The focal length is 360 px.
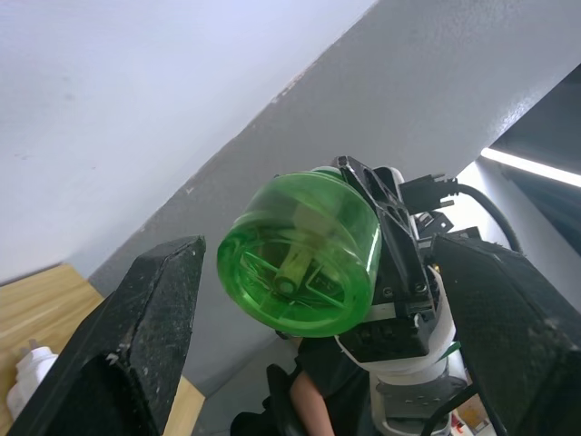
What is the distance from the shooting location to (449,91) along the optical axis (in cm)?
70.4

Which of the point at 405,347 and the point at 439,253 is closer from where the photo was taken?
the point at 439,253

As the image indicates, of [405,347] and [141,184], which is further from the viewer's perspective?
[141,184]

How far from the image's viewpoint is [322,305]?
0.323 ft

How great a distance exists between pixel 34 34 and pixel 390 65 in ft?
2.06

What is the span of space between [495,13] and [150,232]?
78.6 cm

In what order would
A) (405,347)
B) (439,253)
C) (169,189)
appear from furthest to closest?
(169,189)
(405,347)
(439,253)

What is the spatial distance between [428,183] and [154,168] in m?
0.41

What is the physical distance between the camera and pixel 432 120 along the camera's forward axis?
72.1 centimetres

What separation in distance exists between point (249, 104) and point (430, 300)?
542 millimetres

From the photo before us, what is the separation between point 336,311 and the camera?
0.10m

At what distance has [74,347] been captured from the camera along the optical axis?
5.9 centimetres

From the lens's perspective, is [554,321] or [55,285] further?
[55,285]

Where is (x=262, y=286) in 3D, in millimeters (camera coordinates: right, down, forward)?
(-7, 20, 103)

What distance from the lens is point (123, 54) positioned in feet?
0.82

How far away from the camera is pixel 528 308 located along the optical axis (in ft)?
0.21

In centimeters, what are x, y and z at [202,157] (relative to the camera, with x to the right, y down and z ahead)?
(-15.6, -10.6, 66.7)

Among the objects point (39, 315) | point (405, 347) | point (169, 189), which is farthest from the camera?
point (169, 189)

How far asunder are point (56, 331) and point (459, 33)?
807 millimetres

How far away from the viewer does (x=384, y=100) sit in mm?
703

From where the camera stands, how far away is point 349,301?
94 millimetres

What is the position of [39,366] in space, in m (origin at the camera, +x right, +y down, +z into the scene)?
(-0.225, 0.138, 0.324)

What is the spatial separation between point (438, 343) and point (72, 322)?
0.44m
